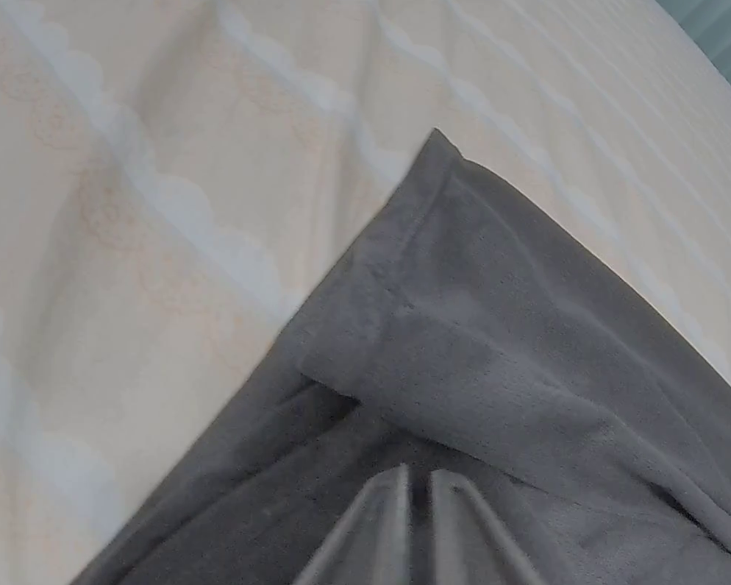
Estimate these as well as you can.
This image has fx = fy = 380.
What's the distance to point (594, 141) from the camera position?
Roughly 22 centimetres from the viewpoint.
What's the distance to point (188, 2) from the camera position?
Roughly 14 centimetres from the viewpoint.
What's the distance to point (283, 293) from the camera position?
Roughly 12 centimetres from the viewpoint.
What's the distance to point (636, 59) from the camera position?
Roughly 34 centimetres from the viewpoint.
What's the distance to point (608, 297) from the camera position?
Roughly 14 centimetres from the viewpoint.
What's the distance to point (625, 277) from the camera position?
Roughly 18 centimetres from the viewpoint.
